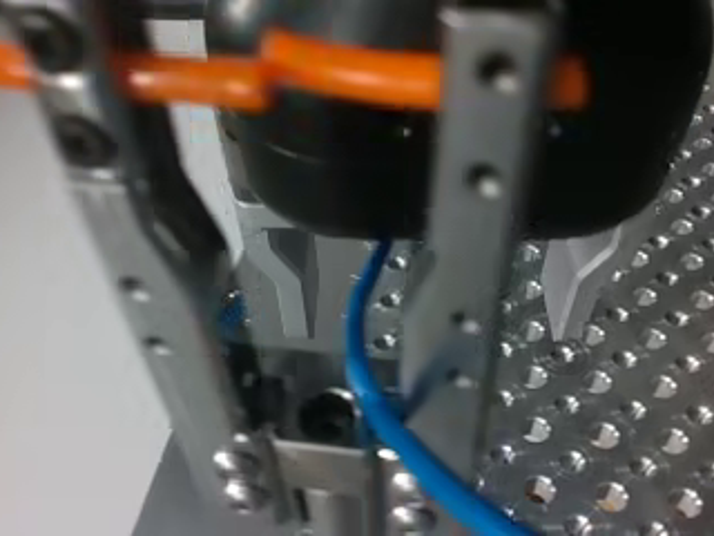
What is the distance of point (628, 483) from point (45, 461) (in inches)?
6.84

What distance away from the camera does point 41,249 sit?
0.933ft

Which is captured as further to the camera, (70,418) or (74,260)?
(74,260)

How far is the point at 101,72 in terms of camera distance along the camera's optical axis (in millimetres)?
41

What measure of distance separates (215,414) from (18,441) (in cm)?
18.4

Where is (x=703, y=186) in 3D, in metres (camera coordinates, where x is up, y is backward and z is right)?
(0.034, -0.284, 0.147)

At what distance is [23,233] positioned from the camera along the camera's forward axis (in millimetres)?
292

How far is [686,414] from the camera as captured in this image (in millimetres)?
205

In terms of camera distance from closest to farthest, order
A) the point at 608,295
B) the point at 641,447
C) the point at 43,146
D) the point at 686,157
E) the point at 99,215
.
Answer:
the point at 99,215 → the point at 641,447 → the point at 608,295 → the point at 686,157 → the point at 43,146

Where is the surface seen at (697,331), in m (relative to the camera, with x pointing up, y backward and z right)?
(-0.022, -0.228, 0.117)

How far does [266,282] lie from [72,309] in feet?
0.24

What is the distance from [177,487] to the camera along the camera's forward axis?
199 mm

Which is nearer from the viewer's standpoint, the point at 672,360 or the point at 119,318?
the point at 672,360

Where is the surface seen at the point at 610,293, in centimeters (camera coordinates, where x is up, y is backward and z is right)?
(-0.9, -24.3, 9.2)

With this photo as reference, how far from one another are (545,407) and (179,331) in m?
0.18

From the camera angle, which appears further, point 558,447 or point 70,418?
point 70,418

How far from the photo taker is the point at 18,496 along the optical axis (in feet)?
0.67

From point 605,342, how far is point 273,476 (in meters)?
0.18

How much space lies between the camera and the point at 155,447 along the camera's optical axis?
0.21m

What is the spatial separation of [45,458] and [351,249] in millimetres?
128

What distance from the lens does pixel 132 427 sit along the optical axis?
0.22 metres

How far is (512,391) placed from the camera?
0.21m

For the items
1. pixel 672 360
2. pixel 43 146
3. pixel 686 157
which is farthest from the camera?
pixel 43 146
